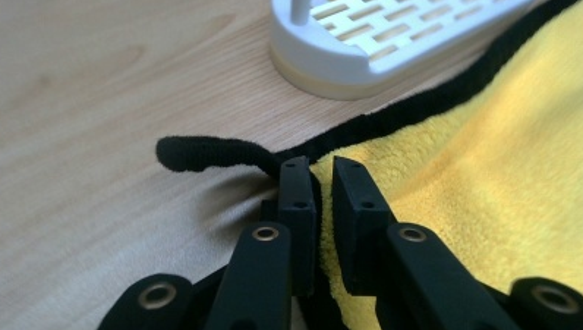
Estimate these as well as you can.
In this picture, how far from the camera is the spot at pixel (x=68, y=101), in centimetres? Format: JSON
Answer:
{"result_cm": 13.5}
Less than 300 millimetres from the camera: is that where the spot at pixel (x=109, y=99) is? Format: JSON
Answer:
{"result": true}
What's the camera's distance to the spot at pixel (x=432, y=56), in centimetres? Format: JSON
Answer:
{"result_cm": 15.1}
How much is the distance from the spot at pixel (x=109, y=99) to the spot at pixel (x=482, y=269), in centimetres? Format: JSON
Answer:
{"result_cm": 15.2}
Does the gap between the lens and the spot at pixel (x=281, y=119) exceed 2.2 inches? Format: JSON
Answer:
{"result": true}
